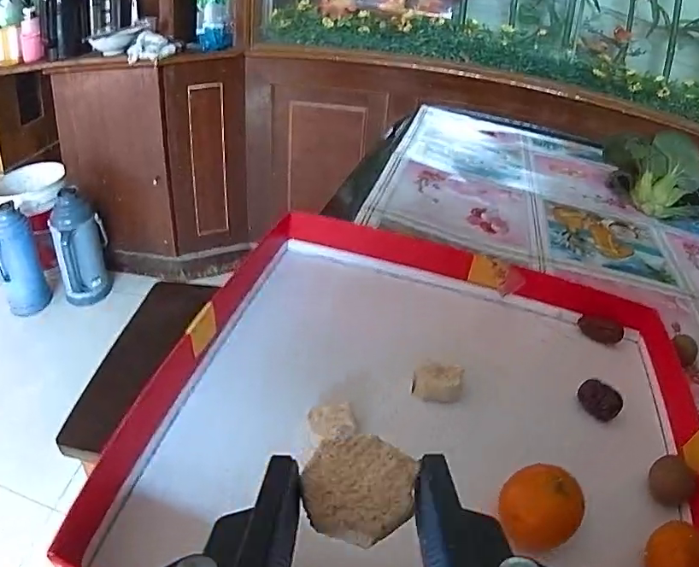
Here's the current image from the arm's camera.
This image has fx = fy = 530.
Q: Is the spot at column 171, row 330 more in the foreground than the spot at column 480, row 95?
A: yes
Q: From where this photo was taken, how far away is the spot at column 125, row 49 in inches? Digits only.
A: 50.7
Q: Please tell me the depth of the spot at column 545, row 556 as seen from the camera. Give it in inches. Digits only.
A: 7.2
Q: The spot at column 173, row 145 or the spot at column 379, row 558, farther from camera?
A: spot at column 173, row 145
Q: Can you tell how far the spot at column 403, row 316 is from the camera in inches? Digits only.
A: 12.2
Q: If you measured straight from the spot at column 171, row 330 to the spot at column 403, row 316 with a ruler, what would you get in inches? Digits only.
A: 19.3
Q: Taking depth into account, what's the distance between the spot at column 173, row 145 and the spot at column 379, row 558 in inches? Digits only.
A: 56.9
